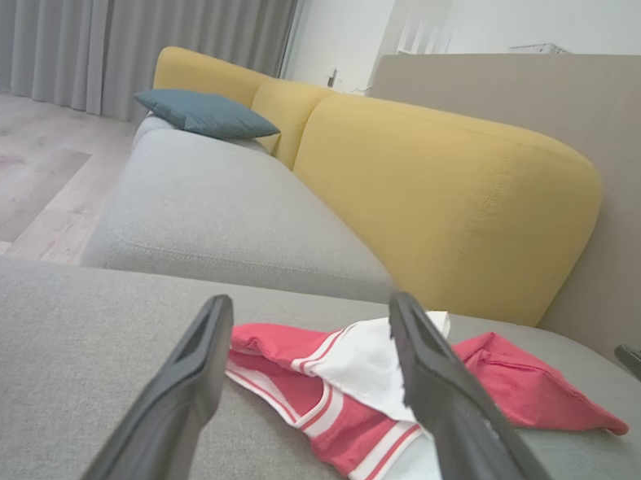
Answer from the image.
Input: hey which is further back, pixel column 104, row 3 or pixel column 9, row 162
Output: Pixel column 104, row 3
Input: I need the depth offset of pixel column 62, row 249 relative to pixel column 133, row 264, please.
Output: 554 millimetres
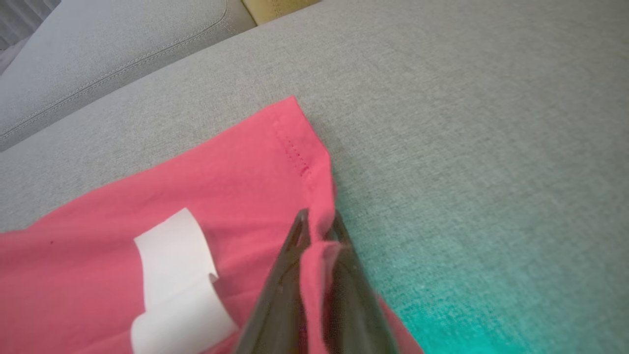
Input: hey which is further back, pixel column 299, row 56 or pixel column 430, row 231
Output: Pixel column 299, row 56
Input: I need the depth offset of pixel column 527, row 15 relative to pixel column 583, row 111, please.
Output: 46 millimetres
